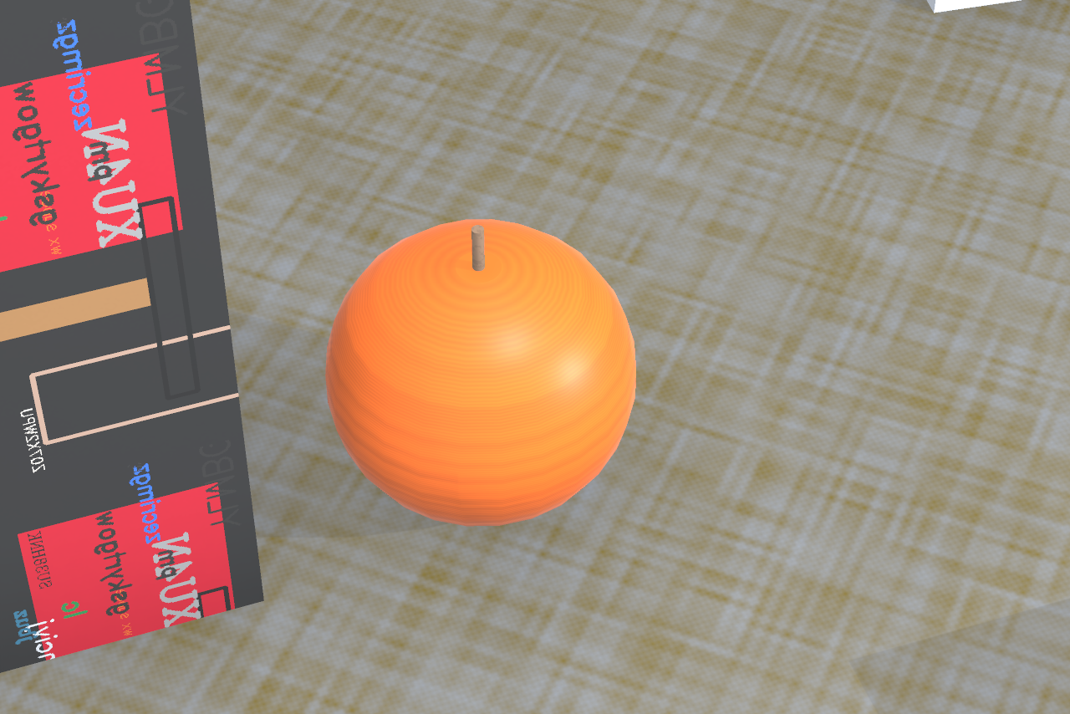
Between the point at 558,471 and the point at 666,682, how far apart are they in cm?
4.8

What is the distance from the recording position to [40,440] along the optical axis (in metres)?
0.453

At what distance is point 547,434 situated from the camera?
1.593 feet

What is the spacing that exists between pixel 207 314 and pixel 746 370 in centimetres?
15.3

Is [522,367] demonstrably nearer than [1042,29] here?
Yes

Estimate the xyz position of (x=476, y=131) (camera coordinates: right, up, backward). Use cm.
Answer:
(-1.5, 5.6, -61.4)

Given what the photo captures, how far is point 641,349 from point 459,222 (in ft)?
0.230

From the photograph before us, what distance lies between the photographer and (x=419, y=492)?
494 mm

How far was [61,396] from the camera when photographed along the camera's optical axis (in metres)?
0.448

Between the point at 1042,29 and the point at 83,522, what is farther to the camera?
the point at 1042,29

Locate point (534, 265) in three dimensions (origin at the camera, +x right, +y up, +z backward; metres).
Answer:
(0.000, 0.018, -0.493)

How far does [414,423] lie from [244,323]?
9.4cm

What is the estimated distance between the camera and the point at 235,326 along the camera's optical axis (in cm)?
56.5

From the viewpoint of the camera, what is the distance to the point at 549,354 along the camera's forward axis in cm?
48.4

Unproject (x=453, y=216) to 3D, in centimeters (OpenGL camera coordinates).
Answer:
(-2.0, 3.4, -59.2)

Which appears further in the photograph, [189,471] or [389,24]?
[389,24]

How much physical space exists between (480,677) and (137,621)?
70 millimetres

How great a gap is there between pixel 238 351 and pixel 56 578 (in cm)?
9.5

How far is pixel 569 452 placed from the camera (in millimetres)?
491

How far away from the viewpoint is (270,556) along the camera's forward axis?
1.691 ft

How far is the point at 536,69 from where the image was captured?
632 mm
